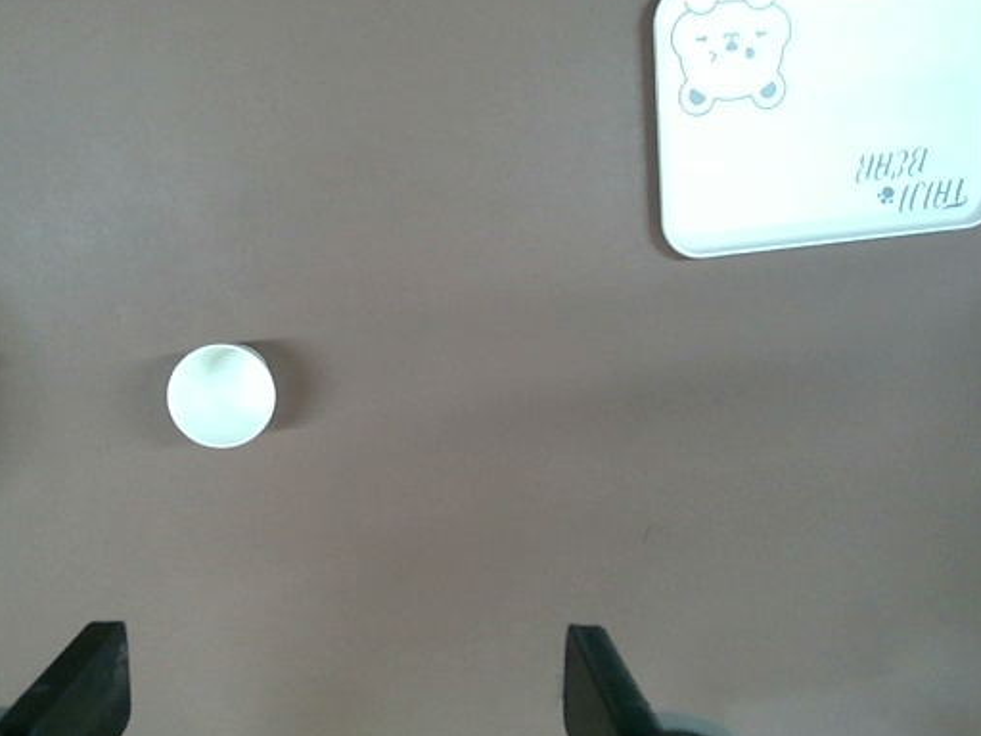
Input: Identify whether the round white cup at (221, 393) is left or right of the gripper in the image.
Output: To grasp the round white cup at (221, 393), the jaws have to slide left.
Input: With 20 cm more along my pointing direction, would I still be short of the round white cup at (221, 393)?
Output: yes
